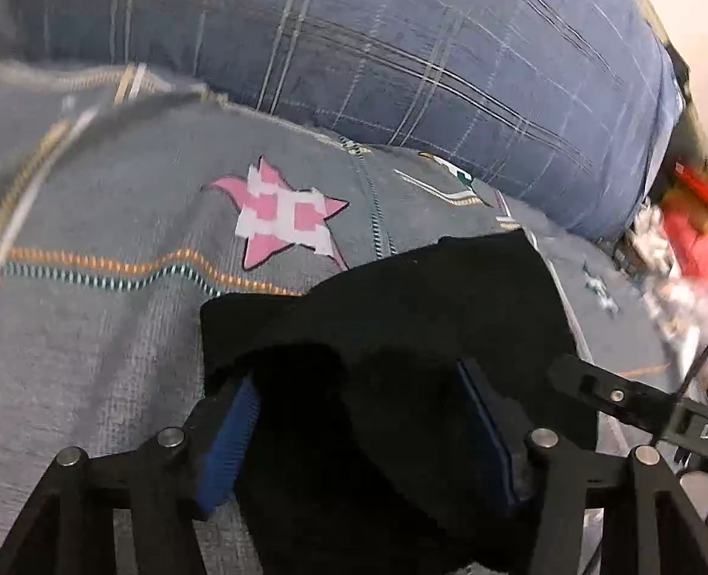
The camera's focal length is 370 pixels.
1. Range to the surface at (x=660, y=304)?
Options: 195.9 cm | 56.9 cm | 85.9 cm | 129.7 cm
56.9 cm
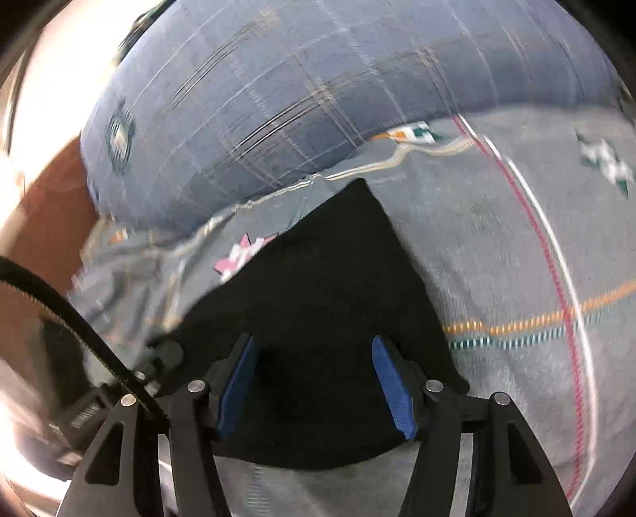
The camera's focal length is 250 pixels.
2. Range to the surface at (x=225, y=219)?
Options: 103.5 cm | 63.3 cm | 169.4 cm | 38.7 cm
38.7 cm
